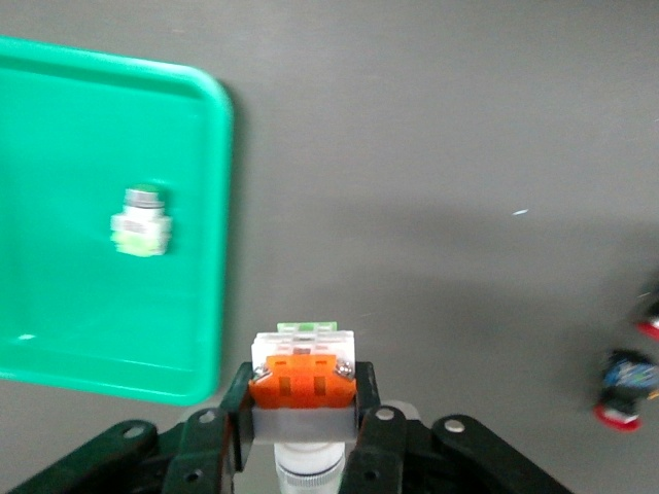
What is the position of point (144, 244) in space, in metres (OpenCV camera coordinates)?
(-0.170, -0.006, 0.359)

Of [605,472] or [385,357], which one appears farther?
[605,472]

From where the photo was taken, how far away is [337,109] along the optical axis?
1.123 feet

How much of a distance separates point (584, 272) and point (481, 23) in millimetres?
245

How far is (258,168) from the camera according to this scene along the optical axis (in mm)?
361

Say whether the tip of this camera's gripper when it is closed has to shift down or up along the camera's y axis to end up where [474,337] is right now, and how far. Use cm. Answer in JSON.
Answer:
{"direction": "down", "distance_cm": 2.5}

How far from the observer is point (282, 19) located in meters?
0.321

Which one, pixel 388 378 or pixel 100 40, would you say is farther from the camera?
pixel 388 378

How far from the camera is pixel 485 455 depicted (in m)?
0.096

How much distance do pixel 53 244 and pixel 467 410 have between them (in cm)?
46.7

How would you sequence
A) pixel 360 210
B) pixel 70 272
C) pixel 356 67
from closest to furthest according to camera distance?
pixel 356 67
pixel 360 210
pixel 70 272

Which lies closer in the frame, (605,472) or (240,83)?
(240,83)

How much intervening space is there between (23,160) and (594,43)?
0.506 metres

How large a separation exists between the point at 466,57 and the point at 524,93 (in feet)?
0.189

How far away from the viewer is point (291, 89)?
33.8 cm

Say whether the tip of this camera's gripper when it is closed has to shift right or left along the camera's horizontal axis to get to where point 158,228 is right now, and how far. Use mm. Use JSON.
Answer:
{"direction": "left", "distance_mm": 148}

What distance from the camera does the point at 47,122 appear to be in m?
0.356

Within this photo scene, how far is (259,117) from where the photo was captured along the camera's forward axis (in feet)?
1.139

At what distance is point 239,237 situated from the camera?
1.259ft

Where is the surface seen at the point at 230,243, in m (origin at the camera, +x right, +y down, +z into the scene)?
(-0.099, -0.008, 0.386)

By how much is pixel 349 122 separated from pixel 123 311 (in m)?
0.300

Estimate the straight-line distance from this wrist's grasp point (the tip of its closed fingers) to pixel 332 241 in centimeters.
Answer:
22.9

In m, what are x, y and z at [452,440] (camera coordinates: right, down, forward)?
(0.031, 0.049, 0.103)

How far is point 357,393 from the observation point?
13.4 cm

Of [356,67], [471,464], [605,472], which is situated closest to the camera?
[471,464]

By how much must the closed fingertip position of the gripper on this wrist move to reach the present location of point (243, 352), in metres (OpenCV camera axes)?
(-0.085, 0.046, 0.261)

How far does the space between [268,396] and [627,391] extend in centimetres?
40.6
